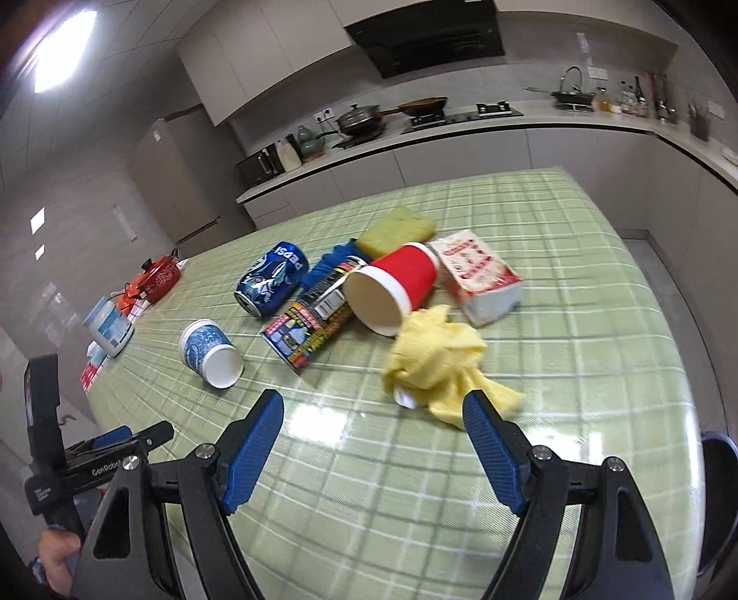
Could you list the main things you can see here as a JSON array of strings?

["blue Pepsi can", "dark can with colourful print", "red paper cup", "blue and white paper cup", "yellow-green sponge", "crumpled yellow cloth", "red and white box", "red pot", "green checked tablecloth", "range hood", "kitchen cabinets", "gripper jaws"]

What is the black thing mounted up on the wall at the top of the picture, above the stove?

It is a black range hood.

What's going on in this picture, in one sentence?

A gripper with blue-padded jaws reaches over a table with a green checked cover, where cans, paper cups, a box, a sponge and a cloth lie in a kitchen.

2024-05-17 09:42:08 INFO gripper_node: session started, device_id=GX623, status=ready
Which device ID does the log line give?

GX623

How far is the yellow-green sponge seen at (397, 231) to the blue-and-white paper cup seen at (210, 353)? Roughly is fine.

27 cm.

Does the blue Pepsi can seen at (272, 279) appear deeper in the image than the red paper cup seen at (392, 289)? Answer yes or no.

Yes.

